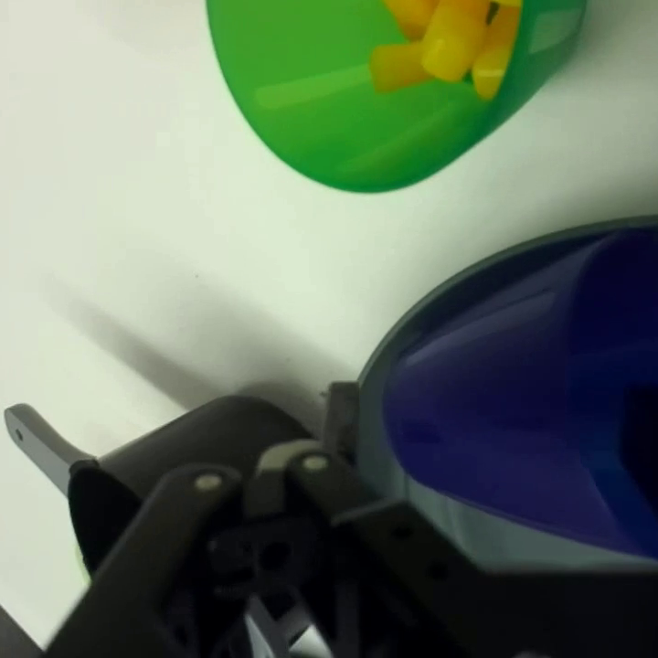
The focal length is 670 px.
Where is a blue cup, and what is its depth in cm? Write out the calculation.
Position in the image: (512, 380)
Endpoints: (531, 525), (627, 231)
Span in the image = √((627 - 531)² + (525 - 231)²) = 309 px
Actual span ≈ 7.3 cm
Distance from the camera = focal length × actual span / span in the image = 670 × 7.3 / 309 = 15.8 cm
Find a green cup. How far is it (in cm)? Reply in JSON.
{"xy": [366, 140], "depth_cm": 17.2}
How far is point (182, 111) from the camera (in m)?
0.28
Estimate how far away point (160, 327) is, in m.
0.35
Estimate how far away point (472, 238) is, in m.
0.23
